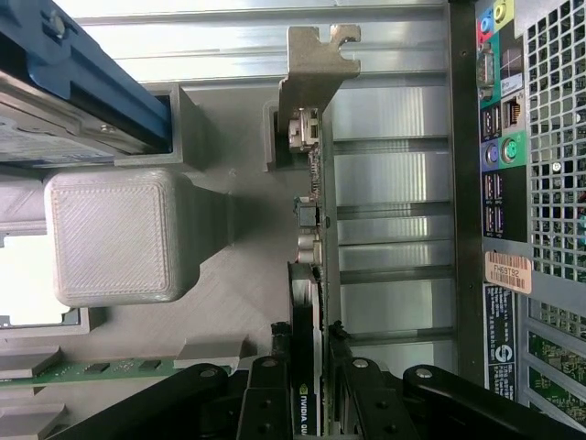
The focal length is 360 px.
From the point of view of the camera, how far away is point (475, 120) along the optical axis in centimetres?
20.4

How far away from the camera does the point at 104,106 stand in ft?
0.373

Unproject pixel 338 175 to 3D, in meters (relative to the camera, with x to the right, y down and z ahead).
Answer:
(0.028, -0.030, 0.222)

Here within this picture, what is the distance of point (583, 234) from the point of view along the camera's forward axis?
0.139 m

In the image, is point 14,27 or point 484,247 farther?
point 484,247

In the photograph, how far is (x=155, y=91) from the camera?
16.8cm

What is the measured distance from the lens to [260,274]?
0.218 metres

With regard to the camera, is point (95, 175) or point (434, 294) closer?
point (95, 175)

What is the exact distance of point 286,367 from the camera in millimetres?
103

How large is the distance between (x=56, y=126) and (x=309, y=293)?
0.346 feet

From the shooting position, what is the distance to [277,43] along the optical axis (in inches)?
8.56

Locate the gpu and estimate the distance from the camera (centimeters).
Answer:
(312, 230), 14.2 centimeters

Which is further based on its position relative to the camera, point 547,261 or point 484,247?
point 484,247

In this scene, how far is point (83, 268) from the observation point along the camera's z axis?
7.4cm

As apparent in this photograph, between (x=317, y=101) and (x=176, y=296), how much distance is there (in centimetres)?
7.6

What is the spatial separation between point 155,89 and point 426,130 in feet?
0.512

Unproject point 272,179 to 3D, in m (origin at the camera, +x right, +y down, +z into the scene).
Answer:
(-0.012, -0.027, 0.216)

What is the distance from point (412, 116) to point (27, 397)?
0.886 feet
